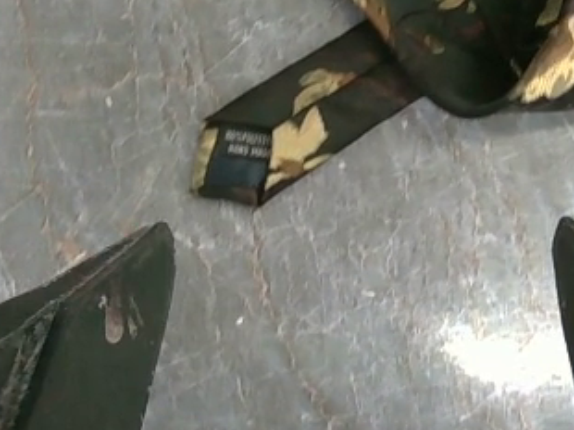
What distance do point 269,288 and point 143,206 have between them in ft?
0.168

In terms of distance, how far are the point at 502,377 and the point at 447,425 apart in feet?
0.083

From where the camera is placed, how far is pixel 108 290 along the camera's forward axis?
11.8cm

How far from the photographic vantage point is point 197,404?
0.847 feet

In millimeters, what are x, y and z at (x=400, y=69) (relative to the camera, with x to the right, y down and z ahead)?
(39, -49, 241)

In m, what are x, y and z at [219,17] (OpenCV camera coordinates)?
(-0.023, -0.068, 0.251)

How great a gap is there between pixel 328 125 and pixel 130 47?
74mm

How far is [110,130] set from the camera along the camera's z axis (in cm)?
25.6

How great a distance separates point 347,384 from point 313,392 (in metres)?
0.012

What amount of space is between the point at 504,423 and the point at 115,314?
6.88 inches

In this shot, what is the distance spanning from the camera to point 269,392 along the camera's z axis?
10.10 inches

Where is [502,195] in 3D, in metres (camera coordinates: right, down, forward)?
(0.075, -0.007, 0.247)

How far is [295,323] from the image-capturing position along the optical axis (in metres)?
0.255

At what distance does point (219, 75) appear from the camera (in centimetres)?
25.2

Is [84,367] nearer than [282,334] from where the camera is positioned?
Yes

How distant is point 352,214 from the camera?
25.2 cm

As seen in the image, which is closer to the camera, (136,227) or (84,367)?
(84,367)

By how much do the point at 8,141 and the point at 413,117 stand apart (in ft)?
0.456

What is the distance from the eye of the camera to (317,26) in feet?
0.817

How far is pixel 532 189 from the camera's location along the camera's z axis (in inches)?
9.71
